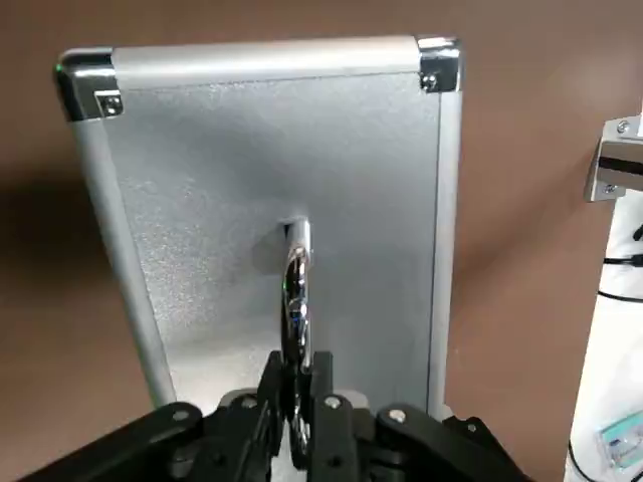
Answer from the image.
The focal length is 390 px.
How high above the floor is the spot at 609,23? 0.0 centimeters.
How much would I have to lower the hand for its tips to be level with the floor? 18.9 centimeters.
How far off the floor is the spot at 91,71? 15.6 centimeters.
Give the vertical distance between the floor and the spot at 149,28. 0.0 centimeters.
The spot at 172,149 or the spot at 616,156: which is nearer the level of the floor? The spot at 616,156.
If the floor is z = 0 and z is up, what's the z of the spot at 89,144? 15.7 centimeters.
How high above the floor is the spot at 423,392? 16.0 centimeters.
